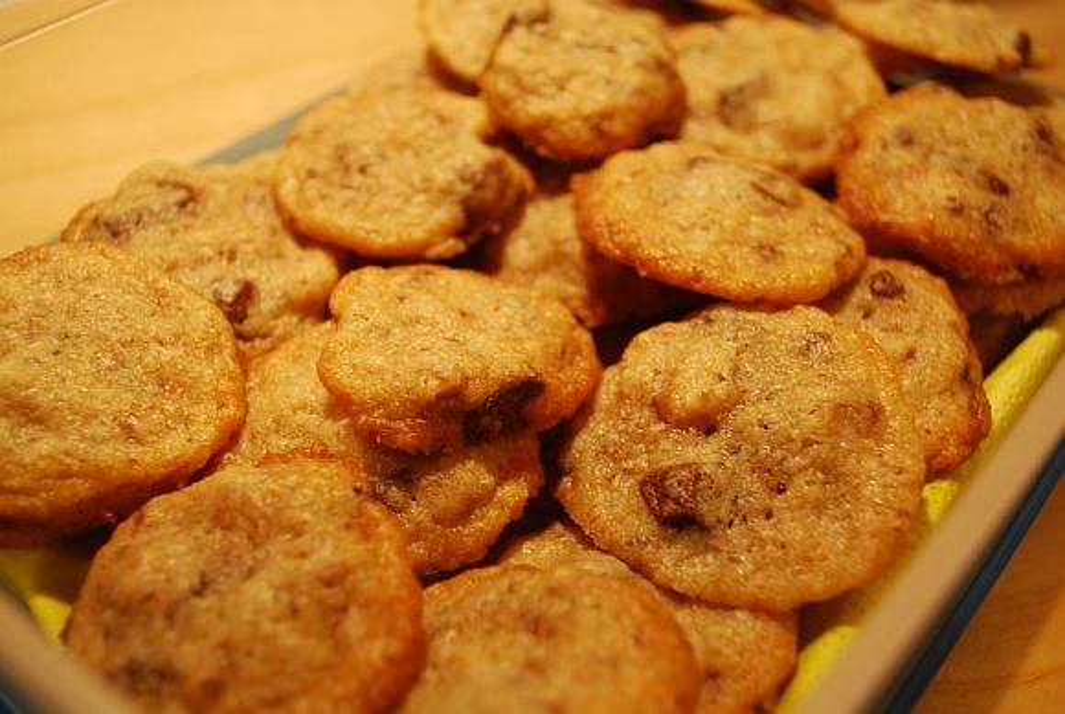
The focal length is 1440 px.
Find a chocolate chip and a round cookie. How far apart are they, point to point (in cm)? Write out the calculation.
Chocolate chip: pixel (502, 412), depth ≈ 25.6 cm
Round cookie: pixel (748, 457), depth ≈ 25.5 cm
Gap across the image ≈ 4.4 cm
Depth gap = 25.6 − 25.5 = 0.1 cm
Straight-line distance = √(gap across the image² + depth gap²) = √(4.4² + 0.1²) = 4.4 cm
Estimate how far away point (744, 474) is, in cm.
25.3
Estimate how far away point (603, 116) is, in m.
0.295
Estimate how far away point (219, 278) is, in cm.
28.3
